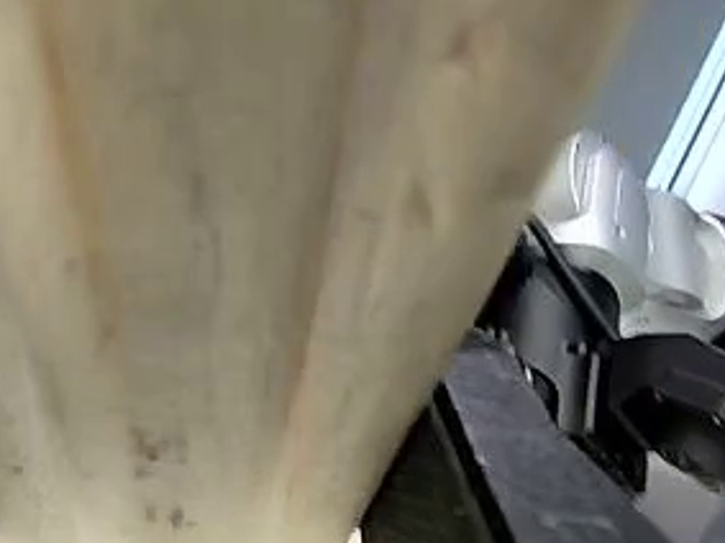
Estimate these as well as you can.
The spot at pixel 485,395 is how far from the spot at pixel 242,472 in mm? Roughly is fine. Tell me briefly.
Straight line: 22 millimeters.
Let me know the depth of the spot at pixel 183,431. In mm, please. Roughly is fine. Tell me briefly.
It's 60 millimeters away.
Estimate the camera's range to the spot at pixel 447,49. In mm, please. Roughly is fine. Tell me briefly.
41 millimeters.
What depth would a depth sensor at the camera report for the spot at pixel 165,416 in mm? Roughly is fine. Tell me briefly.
Approximately 59 millimeters.
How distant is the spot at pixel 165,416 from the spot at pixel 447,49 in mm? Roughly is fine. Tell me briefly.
It's about 34 millimeters.
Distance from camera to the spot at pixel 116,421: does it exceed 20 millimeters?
Yes
